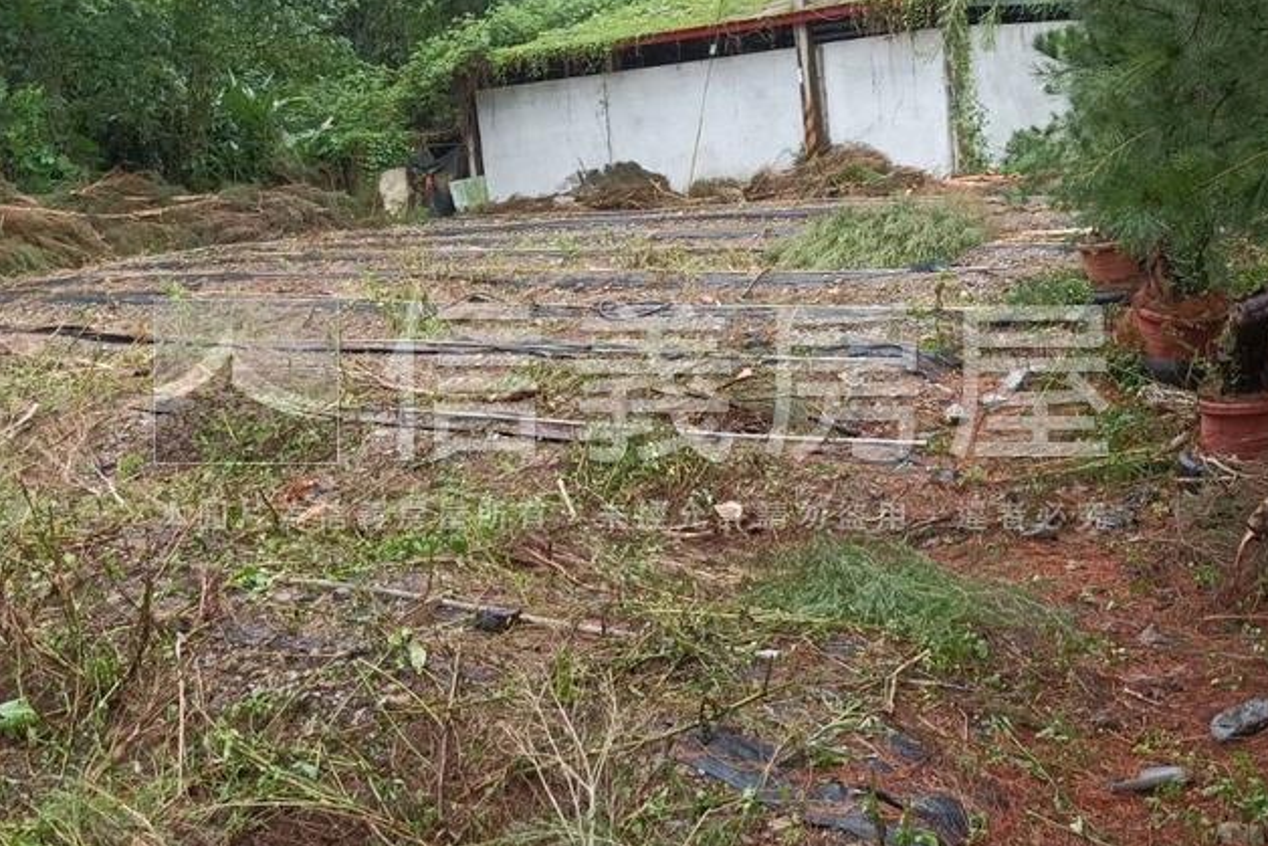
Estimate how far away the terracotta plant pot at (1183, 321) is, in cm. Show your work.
Edges: (1126, 318), (1227, 318)
True size ≈ 34.5 cm
Size in the image = 1227 - 1126 = 101 px
Focal length ≈ 1490 px
Distance = focal length × true size / size in the image = 1490 × 34.5 / 101 = 509.0 cm
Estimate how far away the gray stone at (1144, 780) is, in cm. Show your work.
Edges: (1111, 791), (1187, 771)
True size ≈ 15.1 cm
Size in the image = √((1187 - 1111)² + (791 - 771)²) = 79 px
Distance = focal length × true size / size in the image = 1490 × 15.1 / 79 = 284.8 cm
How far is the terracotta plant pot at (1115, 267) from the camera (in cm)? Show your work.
Edges: (1081, 265), (1143, 266)
True size ≈ 26.0 cm
Size in the image = √((1143 - 1081)² + (266 - 265)²) = 62 px
Distance = focal length × true size / size in the image = 1490 × 26.0 / 62 = 624.8 cm
